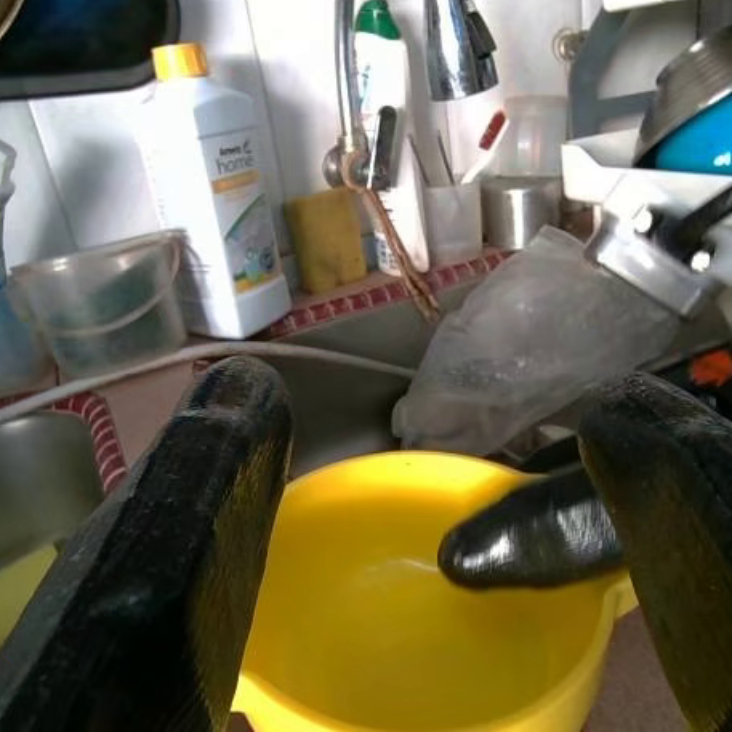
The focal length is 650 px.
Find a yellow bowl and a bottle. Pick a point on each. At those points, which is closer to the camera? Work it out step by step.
Yellow bowl: at (366, 643), depth ~ 20.3 cm
Bottle: at (199, 124), depth ~ 46.6 cm
Depths: 20.3 < 46.6
Closer: yellow bowl
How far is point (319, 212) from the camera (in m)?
0.601
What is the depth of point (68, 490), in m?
0.485
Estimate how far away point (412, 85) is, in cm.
57.3
